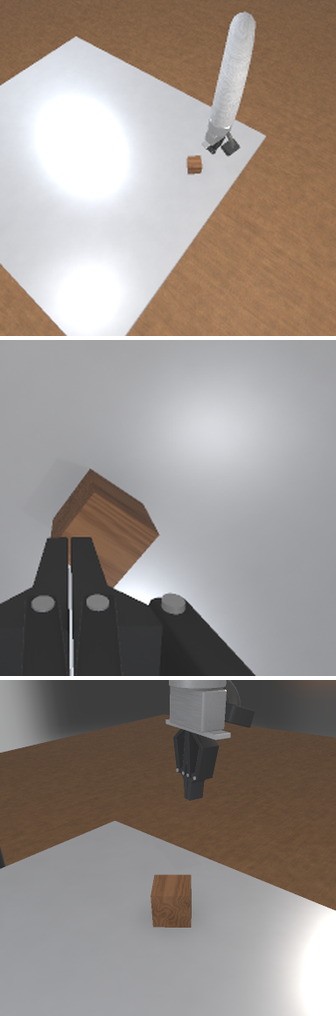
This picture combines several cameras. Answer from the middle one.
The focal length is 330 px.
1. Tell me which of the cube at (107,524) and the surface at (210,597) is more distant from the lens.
The surface at (210,597).
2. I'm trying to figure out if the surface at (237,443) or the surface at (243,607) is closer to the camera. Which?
The surface at (237,443).
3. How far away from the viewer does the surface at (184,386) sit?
Approximately 25.5 cm.
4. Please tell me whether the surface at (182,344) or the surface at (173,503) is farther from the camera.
The surface at (173,503).
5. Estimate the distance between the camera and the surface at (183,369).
Approximately 25.0 cm.
